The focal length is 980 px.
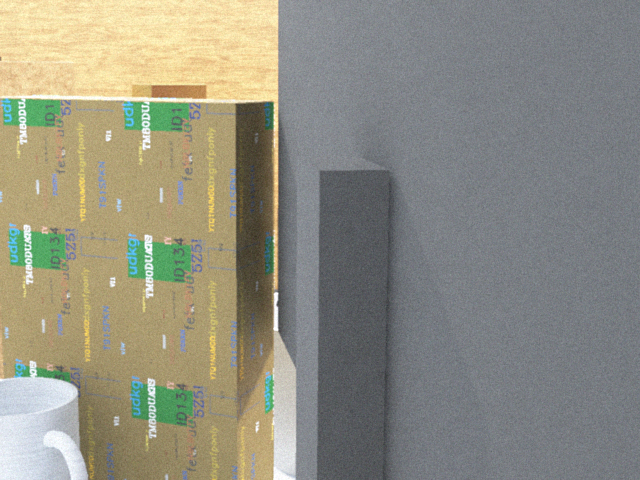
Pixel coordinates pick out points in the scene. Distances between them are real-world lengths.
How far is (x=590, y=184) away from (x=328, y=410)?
190mm

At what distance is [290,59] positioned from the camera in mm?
601

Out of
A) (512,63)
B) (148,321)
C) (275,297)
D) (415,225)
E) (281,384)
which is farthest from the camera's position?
(275,297)

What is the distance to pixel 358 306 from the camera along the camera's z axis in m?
0.353

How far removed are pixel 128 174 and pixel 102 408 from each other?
0.171 metres

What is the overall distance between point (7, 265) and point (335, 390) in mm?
425

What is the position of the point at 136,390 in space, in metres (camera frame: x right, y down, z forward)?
(-0.128, 0.105, 0.684)

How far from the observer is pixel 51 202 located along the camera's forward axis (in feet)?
2.254

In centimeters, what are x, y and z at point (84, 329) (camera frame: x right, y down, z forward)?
(-16.6, 6.3, 69.3)

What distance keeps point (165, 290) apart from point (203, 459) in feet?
0.391

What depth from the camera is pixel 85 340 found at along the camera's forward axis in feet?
2.278

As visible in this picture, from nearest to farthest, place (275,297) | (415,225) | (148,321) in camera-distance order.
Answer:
1. (415,225)
2. (148,321)
3. (275,297)

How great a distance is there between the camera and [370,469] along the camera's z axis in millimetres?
365

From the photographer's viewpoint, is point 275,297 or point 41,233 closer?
point 41,233

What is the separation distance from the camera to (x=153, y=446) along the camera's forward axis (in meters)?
0.686

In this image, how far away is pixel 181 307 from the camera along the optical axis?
0.659 m

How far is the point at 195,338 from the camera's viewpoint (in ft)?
2.162

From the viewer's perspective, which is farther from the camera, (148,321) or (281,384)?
(281,384)

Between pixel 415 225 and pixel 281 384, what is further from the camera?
pixel 281 384

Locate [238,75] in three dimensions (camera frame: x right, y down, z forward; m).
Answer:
(-0.350, -0.707, 4.214)

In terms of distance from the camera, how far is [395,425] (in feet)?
1.153

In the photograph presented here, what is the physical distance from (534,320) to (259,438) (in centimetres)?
49.6

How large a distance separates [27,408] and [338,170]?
433 millimetres
